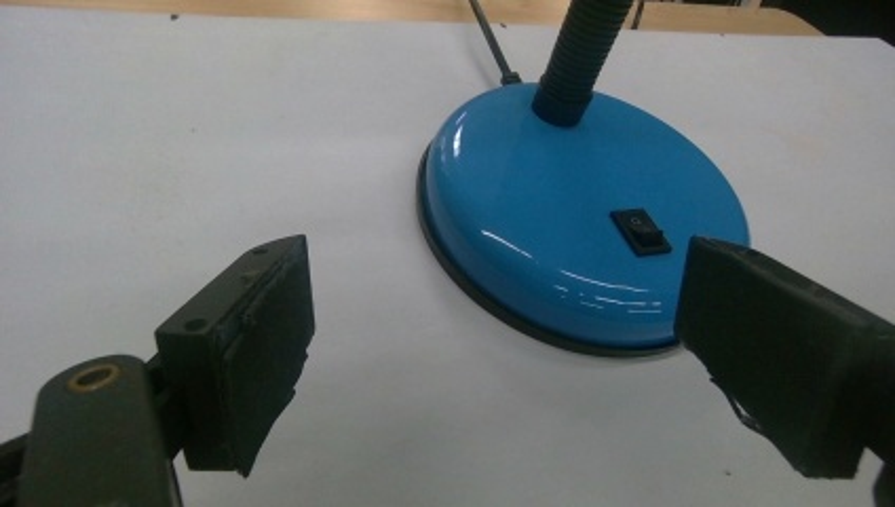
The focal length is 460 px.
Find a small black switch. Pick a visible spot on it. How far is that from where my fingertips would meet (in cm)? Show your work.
Where the fingertips would meet: pixel (488, 261), depth ≈ 11.2 cm
Small black switch: pixel (644, 237), depth ≈ 16.5 cm
Ahead = object depth - fingertip depth = 16.5 - 11.2 = 5.3 cm
Right of the fingertips ≈ 6.1 cm
Down from the fingertips ≈ -0.8 cm
Total distance = √(ahead² + right² + down²) = √(5.3² + 6.1² + (-0.8)²) = 8.1 cm
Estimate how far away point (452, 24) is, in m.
0.302
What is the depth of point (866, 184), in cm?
27.1
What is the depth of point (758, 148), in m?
0.274
